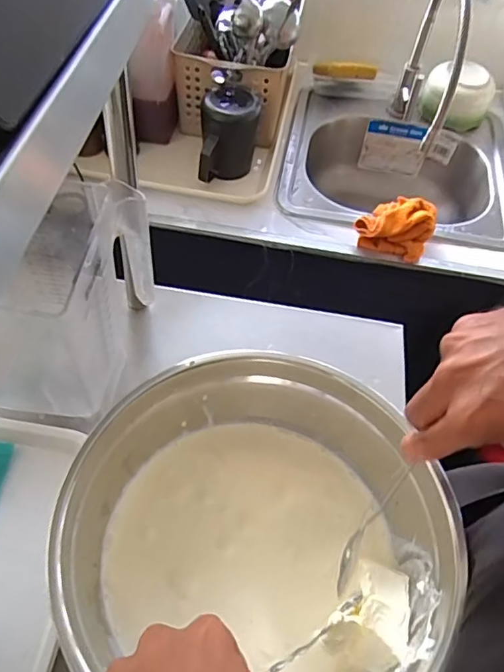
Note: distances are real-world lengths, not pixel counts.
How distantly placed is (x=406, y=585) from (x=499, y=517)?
0.09 m

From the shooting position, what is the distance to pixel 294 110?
939mm

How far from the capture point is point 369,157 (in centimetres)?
99.6

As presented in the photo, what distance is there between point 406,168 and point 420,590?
0.80 m

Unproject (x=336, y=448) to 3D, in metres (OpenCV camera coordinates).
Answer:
(0.076, 0.102, 0.476)

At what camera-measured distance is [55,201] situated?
0.46 metres

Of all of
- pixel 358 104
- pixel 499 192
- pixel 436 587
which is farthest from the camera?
pixel 358 104

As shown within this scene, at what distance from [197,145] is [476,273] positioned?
46.3 cm

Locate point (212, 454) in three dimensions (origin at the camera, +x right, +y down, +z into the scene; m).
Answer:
(-0.035, 0.106, 0.472)

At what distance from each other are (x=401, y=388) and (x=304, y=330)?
0.421ft

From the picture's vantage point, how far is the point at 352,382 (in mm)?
429

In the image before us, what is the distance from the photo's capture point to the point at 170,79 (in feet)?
2.57

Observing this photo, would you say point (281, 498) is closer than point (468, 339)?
No

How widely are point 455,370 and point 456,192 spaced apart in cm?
79.1

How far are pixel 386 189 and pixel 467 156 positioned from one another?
0.15 metres

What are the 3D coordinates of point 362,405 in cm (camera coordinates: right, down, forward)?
(8.9, 5.6, 42.8)

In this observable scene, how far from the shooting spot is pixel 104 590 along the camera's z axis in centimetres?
40.0

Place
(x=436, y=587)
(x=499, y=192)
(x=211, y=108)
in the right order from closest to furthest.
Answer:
(x=436, y=587)
(x=211, y=108)
(x=499, y=192)

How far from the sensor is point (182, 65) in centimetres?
77.7

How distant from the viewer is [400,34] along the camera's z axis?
952 millimetres

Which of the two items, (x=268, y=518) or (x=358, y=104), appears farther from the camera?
(x=358, y=104)

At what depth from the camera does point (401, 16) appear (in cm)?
93.0

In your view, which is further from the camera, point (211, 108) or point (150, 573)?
point (211, 108)
